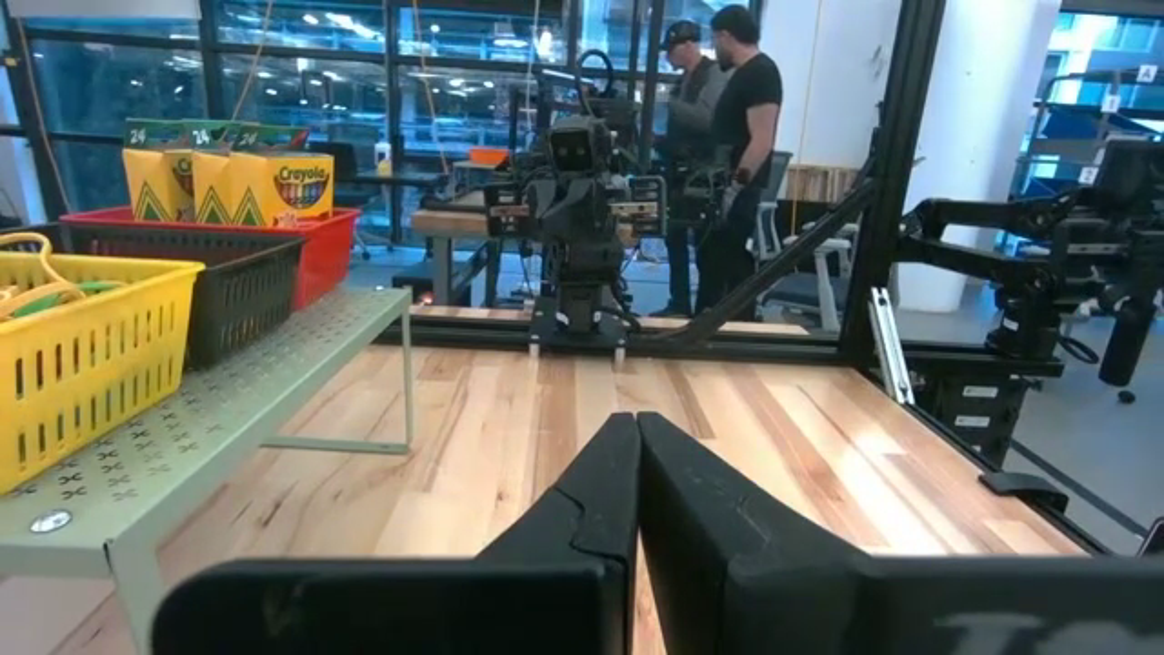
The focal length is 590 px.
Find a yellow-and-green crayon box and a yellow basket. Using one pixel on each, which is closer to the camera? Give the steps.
Yellow-and-green crayon box: at (280, 179), depth ~ 39.5 cm
Yellow basket: at (91, 353), depth ~ 20.4 cm
Compare the depths: 20.4 < 39.5
Answer: yellow basket
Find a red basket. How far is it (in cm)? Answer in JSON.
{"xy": [330, 230], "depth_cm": 40.8}
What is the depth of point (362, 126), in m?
3.565
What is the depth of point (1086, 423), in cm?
294.9
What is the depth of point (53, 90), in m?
3.516
